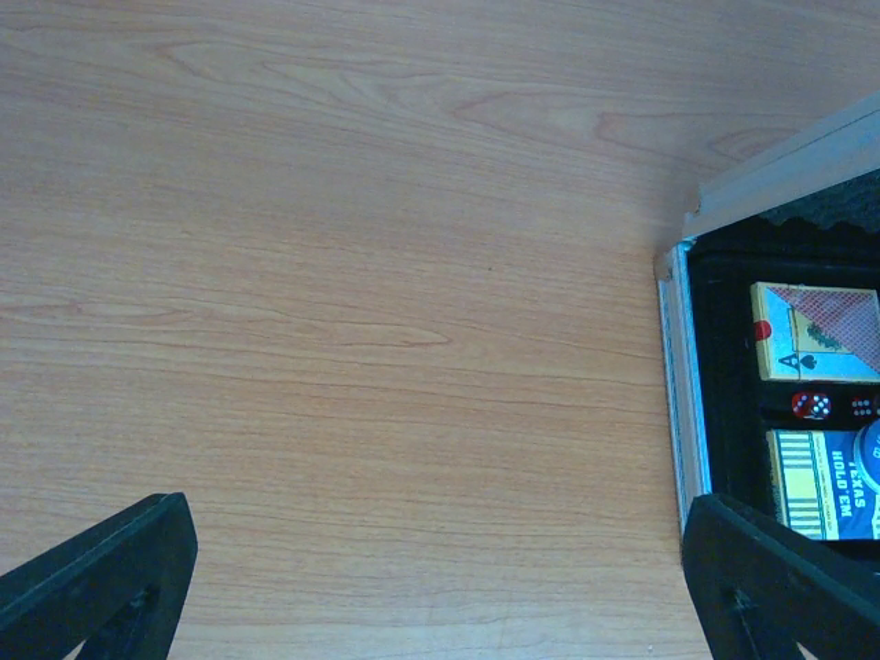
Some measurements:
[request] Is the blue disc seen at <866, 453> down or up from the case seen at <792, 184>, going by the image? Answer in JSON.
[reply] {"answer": "down"}
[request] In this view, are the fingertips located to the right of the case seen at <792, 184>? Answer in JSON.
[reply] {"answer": false}
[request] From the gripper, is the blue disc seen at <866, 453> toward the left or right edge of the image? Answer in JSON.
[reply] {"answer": "right"}
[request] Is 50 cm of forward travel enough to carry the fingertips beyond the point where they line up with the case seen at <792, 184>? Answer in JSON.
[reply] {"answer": true}
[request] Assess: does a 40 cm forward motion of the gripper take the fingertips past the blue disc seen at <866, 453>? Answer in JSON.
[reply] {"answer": true}
